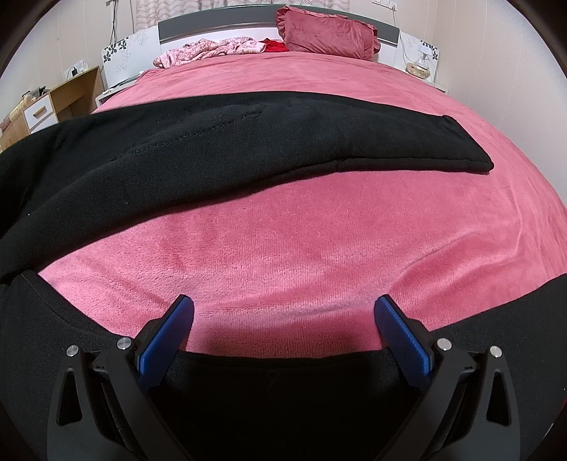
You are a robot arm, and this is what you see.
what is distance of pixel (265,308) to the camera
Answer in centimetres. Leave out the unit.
11.9

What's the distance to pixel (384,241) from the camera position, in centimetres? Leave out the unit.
14.4

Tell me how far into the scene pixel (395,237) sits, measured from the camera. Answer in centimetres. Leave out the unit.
14.6

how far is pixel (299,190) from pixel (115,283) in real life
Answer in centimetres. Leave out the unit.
15.6

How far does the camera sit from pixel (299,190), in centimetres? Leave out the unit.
16.9

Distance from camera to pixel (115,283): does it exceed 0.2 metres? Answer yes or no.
No.

